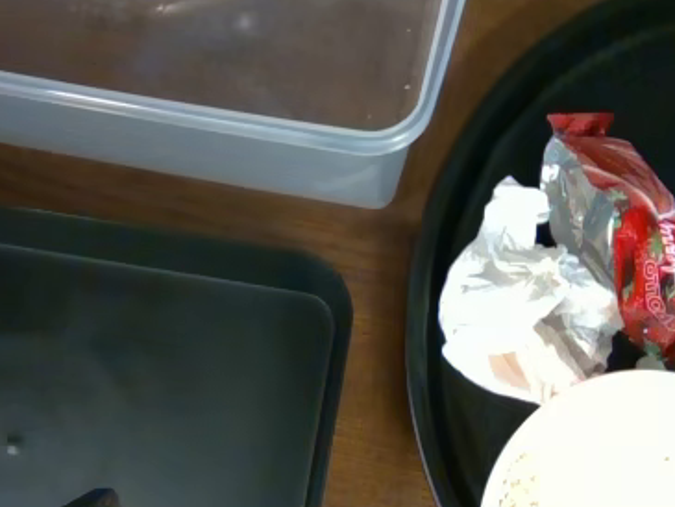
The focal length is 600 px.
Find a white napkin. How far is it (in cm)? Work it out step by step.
Position in the image: (529, 321)
Endpoints: (458, 258), (610, 345)
Apparent span = sqrt((610 - 458)^2 + (345 - 258)^2) = 175 px
Real span: about 7.0 cm
Distance from the camera = focal length * real span / apparent span = 600 * 7.0 / 175 = 24.0 cm
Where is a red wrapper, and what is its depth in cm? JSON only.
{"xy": [653, 276], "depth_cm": 23.6}
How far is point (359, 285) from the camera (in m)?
0.27
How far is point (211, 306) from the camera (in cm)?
26.4
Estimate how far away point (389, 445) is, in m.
0.26
